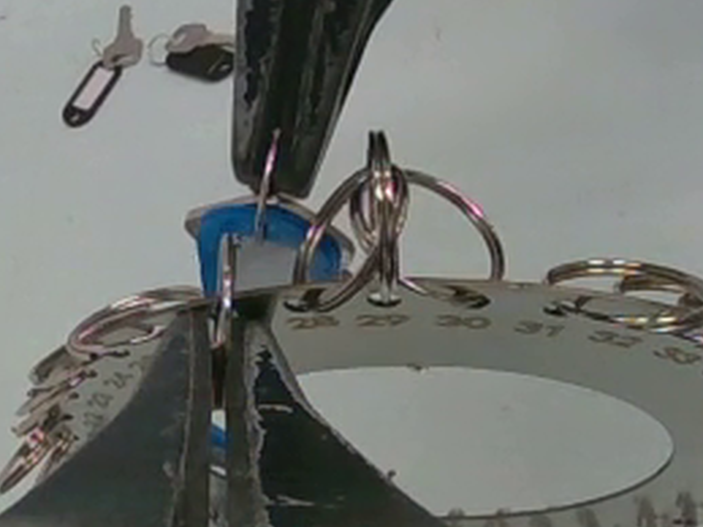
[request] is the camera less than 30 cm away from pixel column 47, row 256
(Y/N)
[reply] N
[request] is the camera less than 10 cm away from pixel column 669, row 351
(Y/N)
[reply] N
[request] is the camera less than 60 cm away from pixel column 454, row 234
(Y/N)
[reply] Y
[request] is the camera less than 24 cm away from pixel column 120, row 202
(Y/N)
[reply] N
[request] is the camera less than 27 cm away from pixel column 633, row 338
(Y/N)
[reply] Y
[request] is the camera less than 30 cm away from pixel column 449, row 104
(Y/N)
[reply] N
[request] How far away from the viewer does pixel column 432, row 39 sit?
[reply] 53.1 cm
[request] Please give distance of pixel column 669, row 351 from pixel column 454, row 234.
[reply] 29.3 cm
